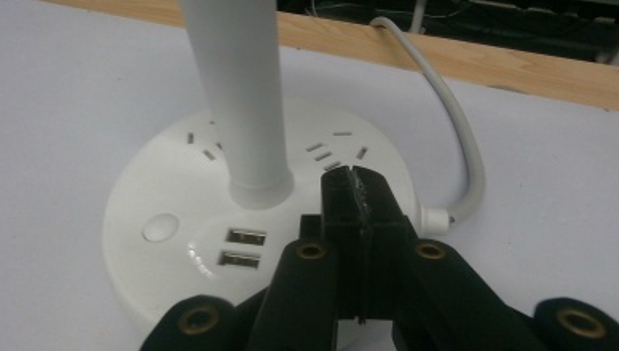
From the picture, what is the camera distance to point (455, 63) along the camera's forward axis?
11.18 inches

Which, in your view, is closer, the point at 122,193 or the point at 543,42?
the point at 122,193

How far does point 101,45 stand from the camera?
0.870 feet

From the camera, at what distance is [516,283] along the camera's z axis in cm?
13.4

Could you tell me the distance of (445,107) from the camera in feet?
0.69

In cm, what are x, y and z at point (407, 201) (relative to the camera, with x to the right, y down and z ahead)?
(3.5, 0.9, 12.4)

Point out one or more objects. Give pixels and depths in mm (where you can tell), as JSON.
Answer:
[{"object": "round button", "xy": [161, 225], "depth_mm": 120}, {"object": "white cable", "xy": [465, 133]}, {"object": "upright stem", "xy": [238, 90], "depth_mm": 89}]

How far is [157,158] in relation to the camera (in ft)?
0.46

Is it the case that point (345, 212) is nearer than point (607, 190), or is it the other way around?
point (345, 212)

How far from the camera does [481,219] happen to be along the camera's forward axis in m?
0.15

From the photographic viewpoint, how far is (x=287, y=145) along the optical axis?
0.471 feet

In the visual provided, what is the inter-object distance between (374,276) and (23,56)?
1.005ft

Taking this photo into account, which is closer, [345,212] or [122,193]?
[345,212]

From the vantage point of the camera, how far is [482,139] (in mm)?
190

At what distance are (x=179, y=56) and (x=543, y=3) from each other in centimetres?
203.3

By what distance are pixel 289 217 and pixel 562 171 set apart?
14.7 cm

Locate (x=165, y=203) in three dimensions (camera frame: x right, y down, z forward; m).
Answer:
(-0.052, 0.010, 0.126)
